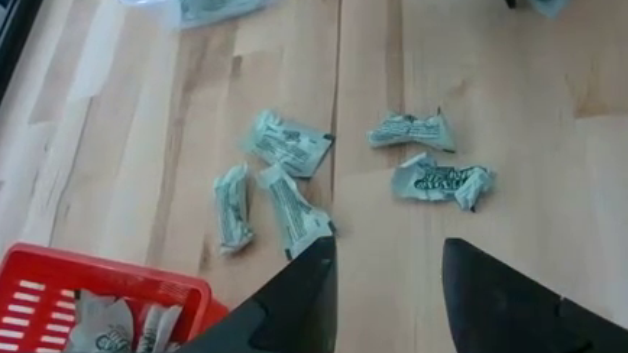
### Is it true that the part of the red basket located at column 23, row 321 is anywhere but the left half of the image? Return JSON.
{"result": "no"}

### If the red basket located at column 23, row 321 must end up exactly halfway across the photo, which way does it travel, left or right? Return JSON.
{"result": "right"}

